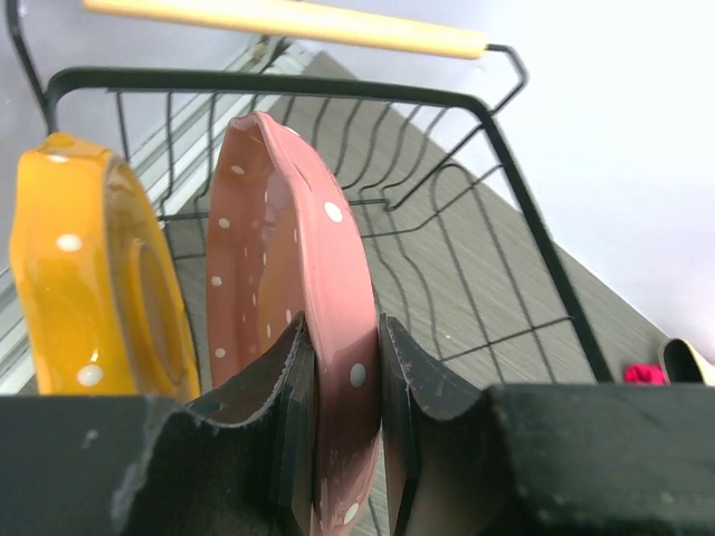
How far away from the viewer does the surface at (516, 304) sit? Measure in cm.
52.0 centimeters or so.
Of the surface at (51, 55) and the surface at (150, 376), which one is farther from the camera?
It would be the surface at (51, 55).
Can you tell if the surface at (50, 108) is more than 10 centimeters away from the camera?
Yes
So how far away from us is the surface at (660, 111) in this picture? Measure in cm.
Close to 42.1 centimeters.
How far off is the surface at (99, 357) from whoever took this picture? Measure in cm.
Close to 14.6 centimeters.
